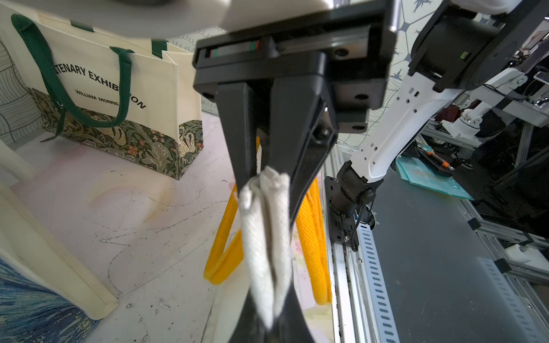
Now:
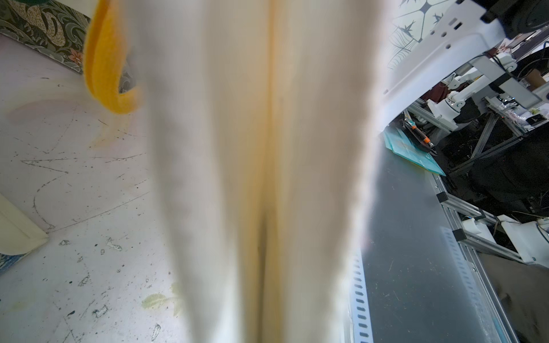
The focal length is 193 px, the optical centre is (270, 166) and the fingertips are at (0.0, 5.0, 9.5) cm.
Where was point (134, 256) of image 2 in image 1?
[180, 314]
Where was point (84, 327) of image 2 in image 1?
out of view
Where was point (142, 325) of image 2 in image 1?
out of view
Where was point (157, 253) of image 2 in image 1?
[198, 309]
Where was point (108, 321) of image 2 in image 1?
out of view
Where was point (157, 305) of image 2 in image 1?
out of view
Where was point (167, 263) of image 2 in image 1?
[205, 319]
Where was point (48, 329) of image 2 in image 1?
out of view
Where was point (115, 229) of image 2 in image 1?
[164, 291]
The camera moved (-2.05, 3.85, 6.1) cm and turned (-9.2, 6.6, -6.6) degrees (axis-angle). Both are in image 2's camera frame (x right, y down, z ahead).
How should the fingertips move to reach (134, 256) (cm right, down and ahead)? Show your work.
In image 1: (180, 314)
Lens distortion: small
Without the rotation = (180, 314) rotated by (9.2, -6.6, 6.6) degrees = (148, 266)
Shift in x = 148 - 134 = 14 px
Pixels from centre = 148 - 270 = -122 px
Depth = (focal length * move right - pixels from centre * move ahead) / shift = (193 * (-2.05) - (-122) * 6.1) / 14 = (-395.65 - (-744.2)) / 14 = 348.55 / 14 = 24.9 cm
Right of the camera ≈ -17.6 cm
Down from the camera ≈ 10.9 cm
Offset = (right, down, depth) - fingertips = (-17.6, 10.9, 24.9) - (0.0, 5.0, 9.5) = (-17.6, 5.9, 15.4) cm
Between the fingers? no
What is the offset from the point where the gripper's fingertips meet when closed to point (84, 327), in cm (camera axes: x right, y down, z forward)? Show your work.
In image 1: out of view, so can't triangulate
Estimated depth ≈ 20.3 cm
Right of the camera ≈ -19.6 cm
Down from the camera ≈ 15.9 cm
Offset = (right, down, depth) - fingertips = (-19.6, 15.9, 20.3) - (0.0, 5.0, 9.5) = (-19.6, 10.9, 10.8) cm
Between the fingers? no
